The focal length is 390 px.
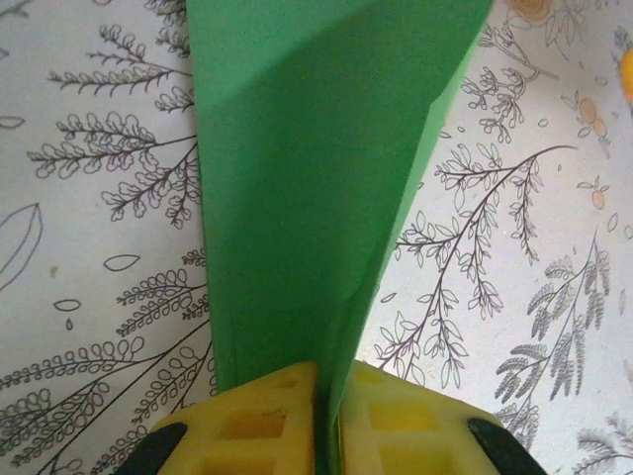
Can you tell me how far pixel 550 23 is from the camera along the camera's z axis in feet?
0.576

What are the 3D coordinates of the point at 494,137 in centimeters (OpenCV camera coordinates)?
(6.5, -3.8, 14.4)

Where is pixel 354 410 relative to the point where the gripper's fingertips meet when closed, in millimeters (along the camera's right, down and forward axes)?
(4, -4, -26)

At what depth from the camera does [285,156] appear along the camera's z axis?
0.322 ft

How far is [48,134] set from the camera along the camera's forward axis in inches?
3.27

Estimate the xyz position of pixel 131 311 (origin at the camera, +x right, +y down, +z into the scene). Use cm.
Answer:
(-4.1, 1.6, 8.3)

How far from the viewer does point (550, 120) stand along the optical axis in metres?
0.161

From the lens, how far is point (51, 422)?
74 millimetres

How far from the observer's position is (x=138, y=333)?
0.083 metres

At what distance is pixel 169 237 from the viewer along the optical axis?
0.294ft

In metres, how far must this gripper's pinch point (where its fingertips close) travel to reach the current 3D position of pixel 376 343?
0.020

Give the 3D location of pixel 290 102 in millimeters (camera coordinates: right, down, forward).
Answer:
(-8, -36, 101)

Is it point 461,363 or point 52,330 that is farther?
point 461,363

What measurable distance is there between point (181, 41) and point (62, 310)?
7.2cm

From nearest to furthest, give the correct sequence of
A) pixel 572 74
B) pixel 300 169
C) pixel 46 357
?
pixel 46 357, pixel 300 169, pixel 572 74

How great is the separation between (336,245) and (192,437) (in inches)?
2.11

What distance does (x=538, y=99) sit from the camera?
16.1cm

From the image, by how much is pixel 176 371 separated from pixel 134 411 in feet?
0.036

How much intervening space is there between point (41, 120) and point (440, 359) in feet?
0.392

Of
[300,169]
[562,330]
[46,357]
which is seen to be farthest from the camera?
[562,330]

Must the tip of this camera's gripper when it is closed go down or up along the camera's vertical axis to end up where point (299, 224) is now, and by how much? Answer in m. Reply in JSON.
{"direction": "up", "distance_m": 0.038}

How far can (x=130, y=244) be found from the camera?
0.086 meters

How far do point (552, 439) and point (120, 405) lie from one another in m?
0.133

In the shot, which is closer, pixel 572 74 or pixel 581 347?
pixel 581 347

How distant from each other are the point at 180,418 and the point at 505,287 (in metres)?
0.111

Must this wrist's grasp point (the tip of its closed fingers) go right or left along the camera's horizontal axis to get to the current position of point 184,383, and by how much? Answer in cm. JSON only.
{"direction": "left", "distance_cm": 3.2}
